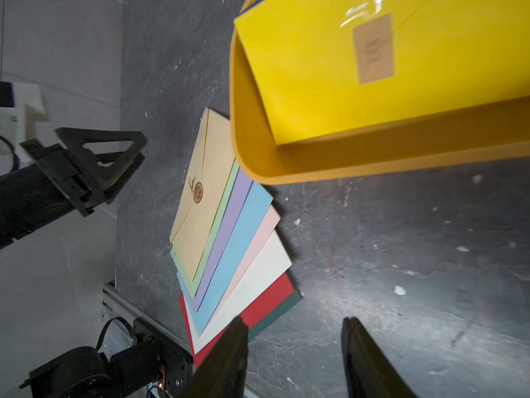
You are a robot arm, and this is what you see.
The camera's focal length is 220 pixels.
**Question:** Compute the lateral displacement of the yellow envelope @ <213, 155> from the center of the fingertips. (in inches) Answer in JSON. Use signs: + is left.
**Answer:** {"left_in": 4.9}

**Question:** how far do the fingers have to go forward to get to the yellow envelope @ <213, 155>
(in inches) Answer in JSON.
**Answer:** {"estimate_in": 9.9}

